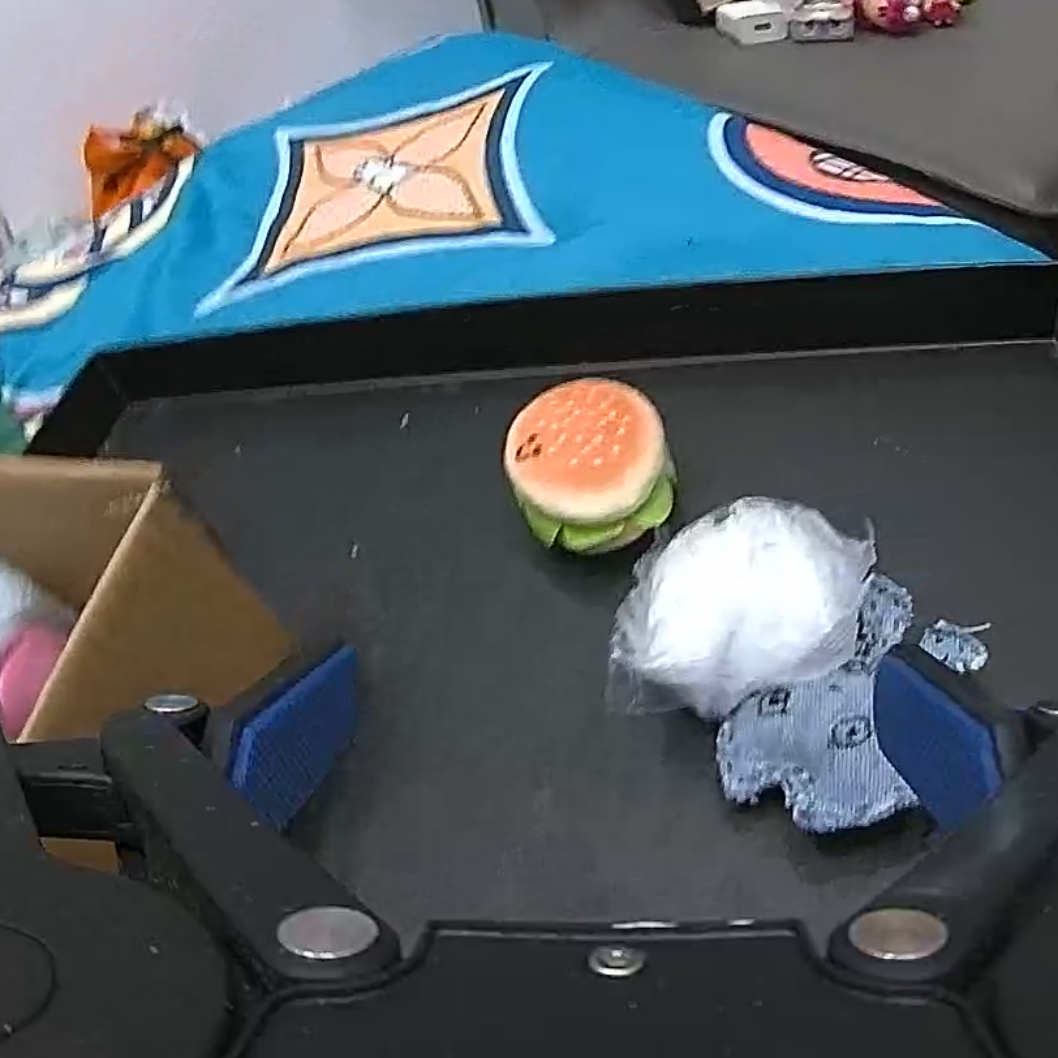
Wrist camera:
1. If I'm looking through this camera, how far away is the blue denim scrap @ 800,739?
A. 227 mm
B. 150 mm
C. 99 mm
A. 227 mm
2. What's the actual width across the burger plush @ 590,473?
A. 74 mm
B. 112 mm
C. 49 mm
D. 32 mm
C. 49 mm
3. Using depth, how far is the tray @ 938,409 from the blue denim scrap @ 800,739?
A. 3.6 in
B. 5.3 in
B. 5.3 in
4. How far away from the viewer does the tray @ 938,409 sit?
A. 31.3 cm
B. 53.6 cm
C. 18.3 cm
A. 31.3 cm
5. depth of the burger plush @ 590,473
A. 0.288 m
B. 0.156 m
A. 0.288 m
